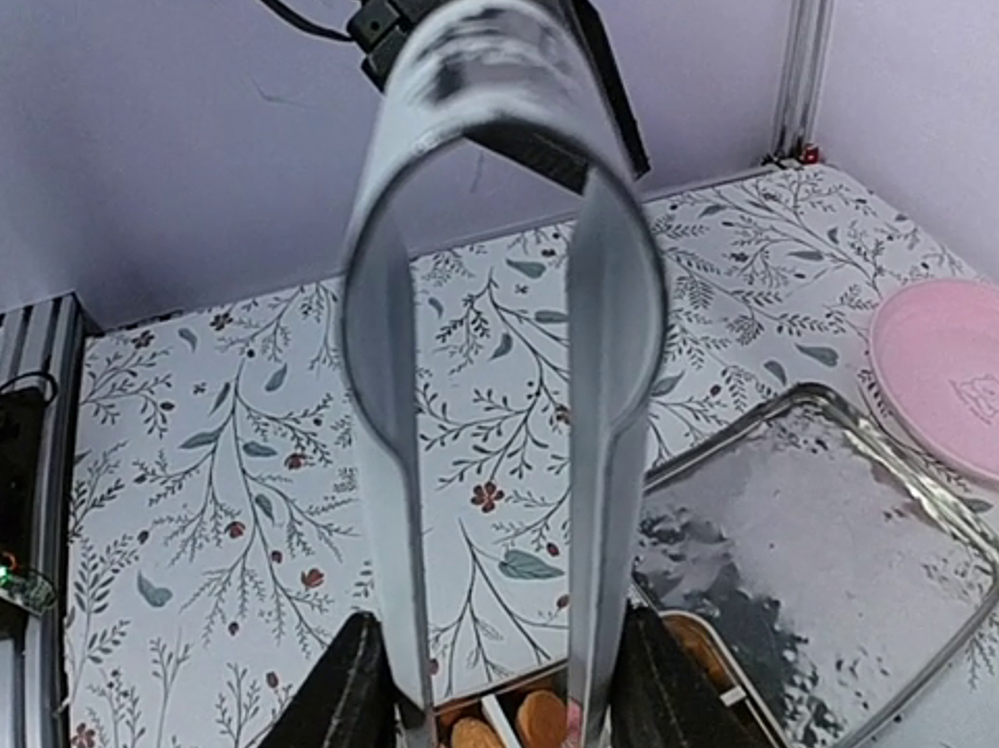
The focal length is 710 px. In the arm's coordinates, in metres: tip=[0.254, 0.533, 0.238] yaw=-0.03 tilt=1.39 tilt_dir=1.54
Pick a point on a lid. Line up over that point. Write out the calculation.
Lid: pixel (838, 568)
Going straight down, the gripper lands: below the image
Gap right in the image: about 0.169 m
Gap up in the image: about 0.123 m
Image right, in the arm's axes = (cos(yaw), sin(yaw)) = (cos(-0.03), sin(-0.03)) = (1.000, -0.030)
Image up, in the arm's axes = (-sin(yaw), cos(yaw)) = (0.030, 1.000)
Move = gap right * image right + gap up * image up = 0.169 * (1.000, -0.030) + 0.123 * (0.030, 1.000) = (0.173, 0.118) m
Goal = tip + move = (0.254, 0.533) + (0.173, 0.118) = (0.427, 0.651) m
Distance to move = sqrt(0.173^2 + 0.118^2) = 0.209 m
Lined up already (within 0.02 m)? 0.209 >= 0.02, so no
